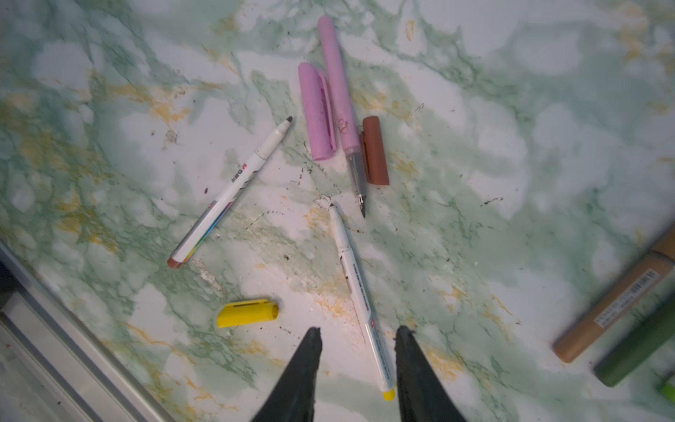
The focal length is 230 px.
(1) If the photo is cropped starting at the lower edge, would the yellow cap at (247, 312) be removed before the brown cap at (375, 149)?
Solution: yes
(2) In image coordinates where x increases rightward, what sign, negative or positive, does the horizontal displacement from the pink pen at (338, 91) to the brown-ended pen at (234, 190) have?
Solution: negative
(3) If someone wants to set a spoon beside the brown-ended pen at (234, 190) on the same side as the gripper, which side, right or left, in the camera's view should they use?
Solution: right
